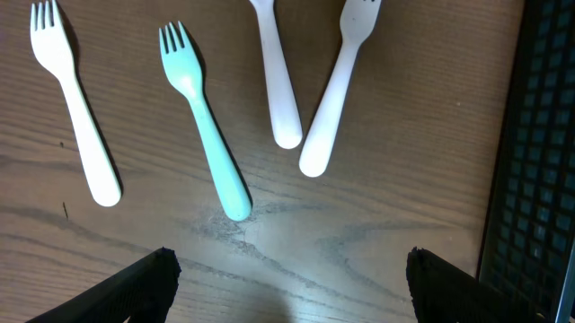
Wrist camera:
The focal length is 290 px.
<question>Looking from the camera, where would a wedge on the teal fork at x=182, y=68 stop it from drifting sideways into the white spoon at x=358, y=19, right or left?</question>
<answer>Right.</answer>
<question>If the image were rotated 180 degrees in its own plane, which side of the teal fork at x=182, y=68 would the white spoon at x=358, y=19 be on, left or right?</question>
<answer>Left.</answer>
<question>A bar sliding in from the left side of the image would reach which one last, the white handle at x=318, y=146 or the white fork at x=50, y=46?</question>
<answer>The white handle.</answer>
<question>If the screen darkens row by row starting at the bottom, which of the white spoon at x=358, y=19 or the white handle at x=318, y=146 goes dark first?</question>
<answer>The white handle.</answer>
<question>Cropping in from just one edge, from which edge, bottom or top, would the white spoon at x=358, y=19 survive longer than the white handle at x=318, y=146?</question>
<answer>Bottom.</answer>
<question>If the two objects switched spots, which would shift left in the camera's view, the white fork at x=50, y=46 or the white handle at x=318, y=146?</question>
<answer>The white handle.</answer>
